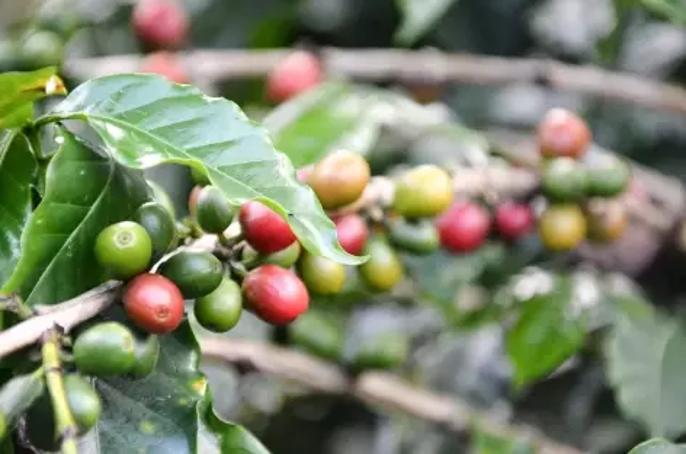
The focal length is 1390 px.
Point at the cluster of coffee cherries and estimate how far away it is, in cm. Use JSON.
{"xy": [579, 185], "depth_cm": 41.1}
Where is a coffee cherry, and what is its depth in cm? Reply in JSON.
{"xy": [275, 294], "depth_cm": 30.1}
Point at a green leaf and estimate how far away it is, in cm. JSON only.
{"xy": [199, 144], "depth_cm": 29.0}
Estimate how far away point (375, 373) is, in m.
0.491
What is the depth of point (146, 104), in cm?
29.5
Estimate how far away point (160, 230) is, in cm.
28.9
